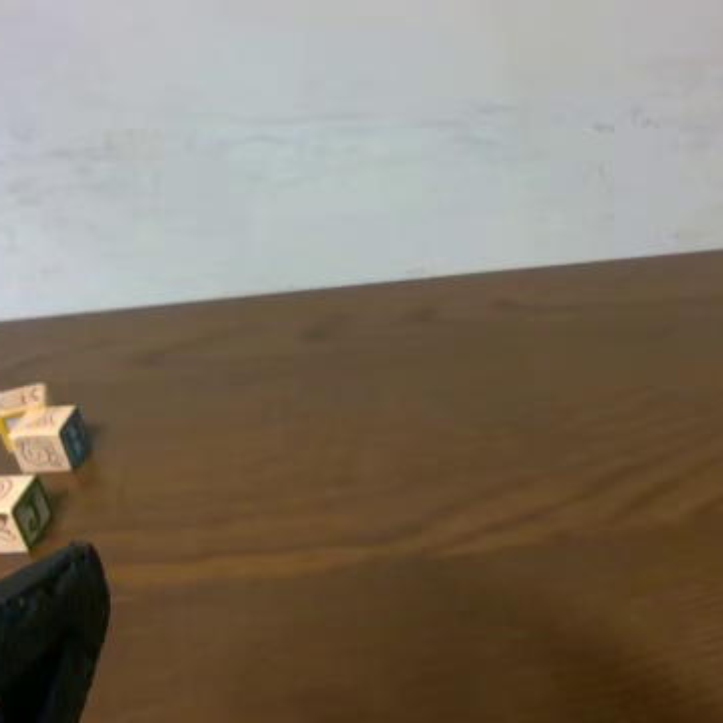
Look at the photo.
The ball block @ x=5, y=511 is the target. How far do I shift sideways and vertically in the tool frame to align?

Left 20.8 centimeters, then down 13.3 centimeters

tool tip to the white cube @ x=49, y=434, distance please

36.0 centimeters

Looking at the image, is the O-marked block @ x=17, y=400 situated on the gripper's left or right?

Left

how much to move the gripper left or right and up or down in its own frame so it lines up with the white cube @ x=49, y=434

Left 21.8 centimeters, then down 12.8 centimeters

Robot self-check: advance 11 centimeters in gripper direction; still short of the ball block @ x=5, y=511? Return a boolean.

True

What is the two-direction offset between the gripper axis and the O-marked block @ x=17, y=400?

Left 25.6 centimeters, then down 12.4 centimeters

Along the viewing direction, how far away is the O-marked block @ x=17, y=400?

41.3 centimeters

